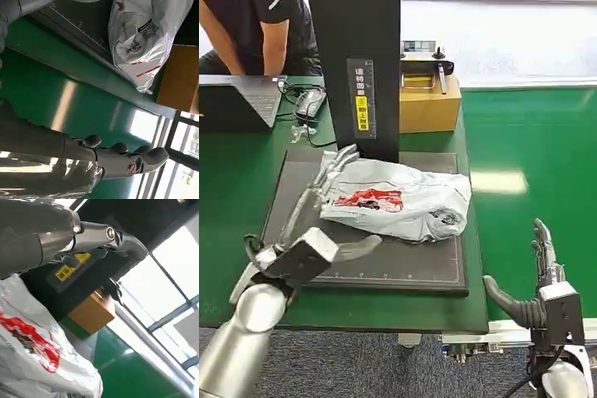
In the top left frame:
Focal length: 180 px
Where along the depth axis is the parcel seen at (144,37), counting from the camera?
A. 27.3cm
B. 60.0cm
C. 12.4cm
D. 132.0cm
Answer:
A
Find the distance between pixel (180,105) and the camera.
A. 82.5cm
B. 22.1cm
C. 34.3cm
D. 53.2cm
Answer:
D
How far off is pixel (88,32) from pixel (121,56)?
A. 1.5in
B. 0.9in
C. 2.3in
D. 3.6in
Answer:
C
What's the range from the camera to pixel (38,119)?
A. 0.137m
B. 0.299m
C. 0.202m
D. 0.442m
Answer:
B
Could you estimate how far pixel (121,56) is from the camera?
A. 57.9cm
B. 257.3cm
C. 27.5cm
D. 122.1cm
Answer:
C
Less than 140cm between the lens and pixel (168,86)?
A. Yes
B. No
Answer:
A
